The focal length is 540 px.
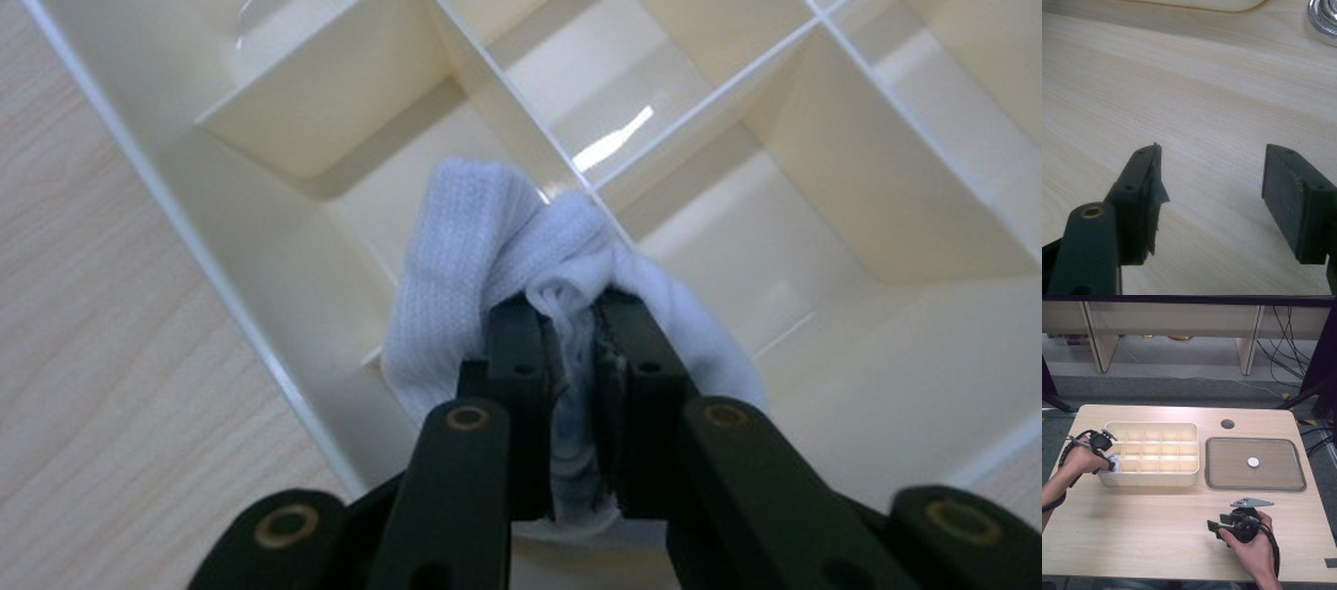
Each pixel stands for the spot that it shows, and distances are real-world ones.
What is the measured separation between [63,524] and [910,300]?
0.250 meters

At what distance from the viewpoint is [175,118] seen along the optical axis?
0.355 ft

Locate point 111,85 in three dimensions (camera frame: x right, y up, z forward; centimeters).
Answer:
(-7.1, 3.6, 9.1)

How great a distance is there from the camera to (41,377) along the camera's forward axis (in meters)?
0.167

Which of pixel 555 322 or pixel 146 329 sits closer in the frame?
pixel 555 322

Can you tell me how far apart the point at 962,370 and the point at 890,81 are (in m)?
0.098

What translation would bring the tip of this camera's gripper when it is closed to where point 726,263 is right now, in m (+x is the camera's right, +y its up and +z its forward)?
(0.049, 0.016, 0.039)

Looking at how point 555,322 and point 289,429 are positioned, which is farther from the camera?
point 289,429

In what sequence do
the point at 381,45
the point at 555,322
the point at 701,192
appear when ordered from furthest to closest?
the point at 701,192 → the point at 381,45 → the point at 555,322

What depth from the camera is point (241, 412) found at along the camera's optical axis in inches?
6.38

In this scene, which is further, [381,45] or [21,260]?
[21,260]

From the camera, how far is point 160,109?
0.105 metres

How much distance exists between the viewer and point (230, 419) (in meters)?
0.162

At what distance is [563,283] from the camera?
92 mm

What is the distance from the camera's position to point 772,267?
0.152 meters

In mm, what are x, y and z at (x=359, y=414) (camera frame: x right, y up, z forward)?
(-28, -21, 94)

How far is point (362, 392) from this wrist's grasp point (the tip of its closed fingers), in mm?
43

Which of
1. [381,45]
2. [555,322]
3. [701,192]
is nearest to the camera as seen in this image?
[555,322]

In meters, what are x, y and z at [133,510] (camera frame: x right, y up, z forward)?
(-0.118, -0.066, 0.162)

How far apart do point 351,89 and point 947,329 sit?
150 mm

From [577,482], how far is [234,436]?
11.9cm

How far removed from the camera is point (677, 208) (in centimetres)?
15.5

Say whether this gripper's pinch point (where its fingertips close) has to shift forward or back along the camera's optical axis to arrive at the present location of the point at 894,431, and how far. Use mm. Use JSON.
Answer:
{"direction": "back", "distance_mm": 19}

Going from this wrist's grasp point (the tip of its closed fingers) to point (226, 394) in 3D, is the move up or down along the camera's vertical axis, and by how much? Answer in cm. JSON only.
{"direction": "down", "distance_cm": 2.3}

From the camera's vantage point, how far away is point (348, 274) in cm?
14.7

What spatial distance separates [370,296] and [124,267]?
0.285 feet

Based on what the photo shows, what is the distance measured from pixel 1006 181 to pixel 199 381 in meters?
0.242
